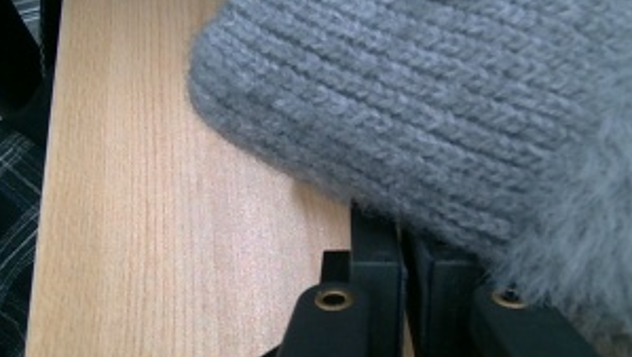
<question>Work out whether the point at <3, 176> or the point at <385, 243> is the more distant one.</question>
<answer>point at <3, 176></answer>
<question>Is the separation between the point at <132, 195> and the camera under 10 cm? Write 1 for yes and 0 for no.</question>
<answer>0</answer>
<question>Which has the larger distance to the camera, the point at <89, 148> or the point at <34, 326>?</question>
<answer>point at <89, 148></answer>
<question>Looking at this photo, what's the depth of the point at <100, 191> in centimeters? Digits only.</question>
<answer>15.0</answer>
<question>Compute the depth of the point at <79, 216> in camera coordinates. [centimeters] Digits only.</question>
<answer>14.7</answer>
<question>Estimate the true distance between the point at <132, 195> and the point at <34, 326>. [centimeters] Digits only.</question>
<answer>4.4</answer>
